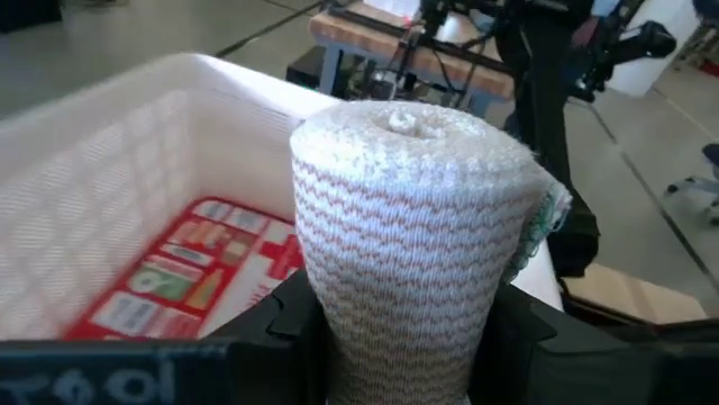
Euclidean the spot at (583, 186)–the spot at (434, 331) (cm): 325
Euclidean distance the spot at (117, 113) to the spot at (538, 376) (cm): 29
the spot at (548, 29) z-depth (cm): 42
